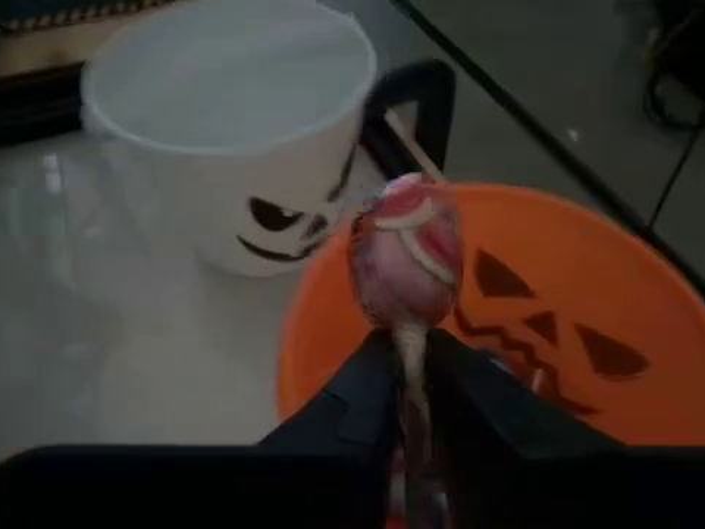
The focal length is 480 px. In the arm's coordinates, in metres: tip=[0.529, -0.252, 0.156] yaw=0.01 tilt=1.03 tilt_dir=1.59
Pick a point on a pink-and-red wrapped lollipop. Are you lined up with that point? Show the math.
Pink-and-red wrapped lollipop: pixel (404, 246)
Where the gripper would land if it went straight down: (412, 347)
Offset right in the image: about -0.003 m
Offset up in the image: about 0.009 m
Image right, in the arm's axes = (cos(yaw), sin(yaw)) = (cos(0.01), sin(0.01)) = (1.000, 0.010)
Image up, in the arm's axes = (-sin(yaw), cos(yaw)) = (-0.010, 1.000)
Move = offset right * image right + offset up * image up = -0.003 * (1.000, 0.010) + 0.009 * (-0.010, 1.000) = (-0.003, 0.009) m
Target = tip + move = (0.529, -0.252) + (-0.003, 0.009) = (0.526, -0.243) m
Distance to move = sqrt((-0.003)^2 + 0.009^2) = 0.009 m
Lined up (within 0.02 m)? 0.009 < 0.02, so yes
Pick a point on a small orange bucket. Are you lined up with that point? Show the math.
Small orange bucket: pixel (583, 331)
Where the gripper would land if it went straight down: (412, 347)
Offset right in the image: about 0.084 m
Offset up in the image: about 0.055 m
Image right, in the arm's axes = (cos(yaw), sin(yaw)) = (cos(0.01), sin(0.01)) = (1.000, 0.010)
Image up, in the arm's axes = (-sin(yaw), cos(yaw)) = (-0.010, 1.000)
Move = offset right * image right + offset up * image up = 0.084 * (1.000, 0.010) + 0.055 * (-0.010, 1.000) = (0.083, 0.056) m
Target = tip + move = (0.529, -0.252) + (0.083, 0.056) = (0.612, -0.196) m
Distance to move = sqrt(0.083^2 + 0.056^2) = 0.100 m
Lined up (within 0.02 m)? 0.100 >= 0.02, so no
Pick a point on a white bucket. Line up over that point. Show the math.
White bucket: pixel (241, 109)
Where the gripper would land if it went straight down: (412, 347)
Offset right in the image: about -0.093 m
Offset up in the image: about 0.214 m
Image right, in the arm's axes = (cos(yaw), sin(yaw)) = (cos(0.01), sin(0.01)) = (1.000, 0.010)
Image up, in the arm's axes = (-sin(yaw), cos(yaw)) = (-0.010, 1.000)
Move = offset right * image right + offset up * image up = -0.093 * (1.000, 0.010) + 0.214 * (-0.010, 1.000) = (-0.095, 0.213) m
Target = tip + move = (0.529, -0.252) + (-0.095, 0.213) = (0.434, -0.039) m
Distance to move = sqrt((-0.095)^2 + 0.213^2) = 0.233 m
Lined up already (within 0.02 m)? 0.233 >= 0.02, so no
